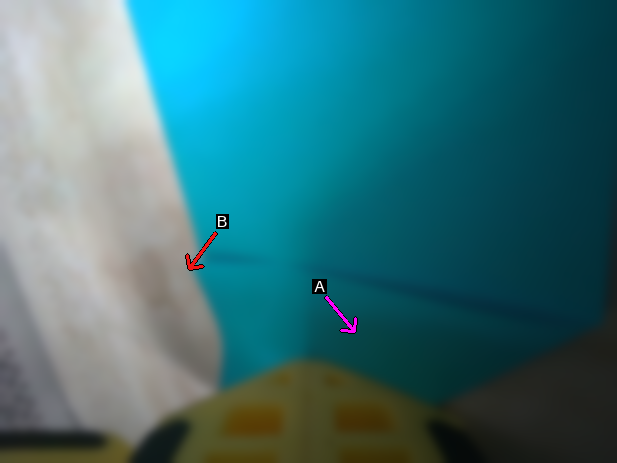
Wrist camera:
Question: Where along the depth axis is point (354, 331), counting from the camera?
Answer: 7.8 cm

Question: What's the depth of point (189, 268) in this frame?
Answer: 12.3 cm

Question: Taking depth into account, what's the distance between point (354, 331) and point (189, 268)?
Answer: 6.7 cm

